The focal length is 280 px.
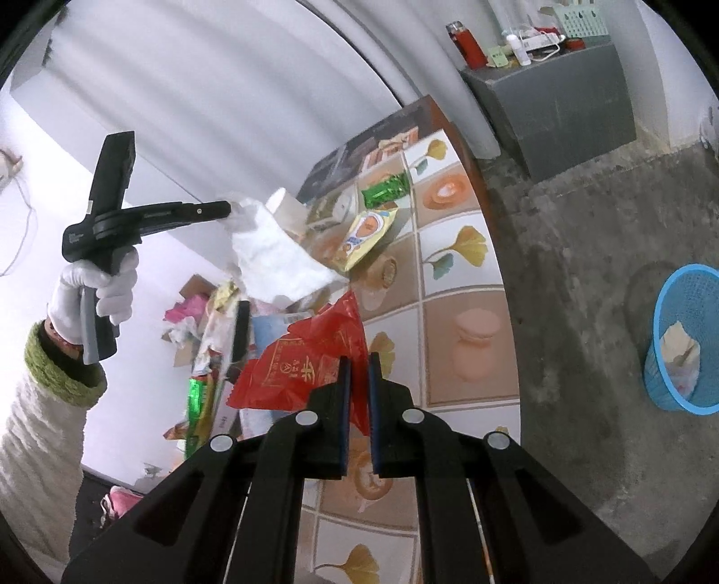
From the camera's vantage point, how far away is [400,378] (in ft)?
0.727

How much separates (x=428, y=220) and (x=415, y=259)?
58mm

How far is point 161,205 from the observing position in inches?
7.28

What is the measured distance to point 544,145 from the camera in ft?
2.095

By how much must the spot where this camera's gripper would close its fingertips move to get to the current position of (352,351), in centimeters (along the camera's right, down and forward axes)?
(-0.3, -1.2, -0.3)

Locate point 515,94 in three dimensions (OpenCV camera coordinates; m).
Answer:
(0.449, -0.577, 0.529)

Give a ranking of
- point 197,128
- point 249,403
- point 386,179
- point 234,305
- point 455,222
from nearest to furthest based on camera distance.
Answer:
point 249,403
point 455,222
point 386,179
point 234,305
point 197,128

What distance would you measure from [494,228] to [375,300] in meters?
0.699

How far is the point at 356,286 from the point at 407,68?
88.3cm

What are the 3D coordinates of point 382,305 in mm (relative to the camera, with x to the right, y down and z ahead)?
(26, 8, 282)

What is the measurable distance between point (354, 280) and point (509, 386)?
21.6 centimetres

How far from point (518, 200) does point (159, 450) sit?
84.61 inches

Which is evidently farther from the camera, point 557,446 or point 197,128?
point 197,128

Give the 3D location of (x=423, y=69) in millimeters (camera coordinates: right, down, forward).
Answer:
(229, -783, 693)

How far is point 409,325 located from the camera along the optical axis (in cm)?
24.6

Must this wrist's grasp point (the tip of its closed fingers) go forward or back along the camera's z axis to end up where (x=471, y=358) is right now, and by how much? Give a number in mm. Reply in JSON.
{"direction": "forward", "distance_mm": 69}

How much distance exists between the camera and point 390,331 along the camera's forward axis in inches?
10.10

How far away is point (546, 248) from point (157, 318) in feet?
6.447

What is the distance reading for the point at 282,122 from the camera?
0.933 m

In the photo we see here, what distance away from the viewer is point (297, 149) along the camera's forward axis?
3.395 ft

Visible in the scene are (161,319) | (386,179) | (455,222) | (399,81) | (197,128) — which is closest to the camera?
(455,222)

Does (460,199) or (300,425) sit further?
(460,199)

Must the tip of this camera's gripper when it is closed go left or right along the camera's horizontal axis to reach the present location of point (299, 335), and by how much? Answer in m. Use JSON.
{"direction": "left", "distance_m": 0.032}

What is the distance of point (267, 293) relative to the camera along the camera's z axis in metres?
0.303

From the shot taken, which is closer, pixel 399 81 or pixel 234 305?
pixel 234 305

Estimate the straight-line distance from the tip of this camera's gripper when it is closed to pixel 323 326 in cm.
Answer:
3.0

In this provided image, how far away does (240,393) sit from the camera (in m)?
0.135
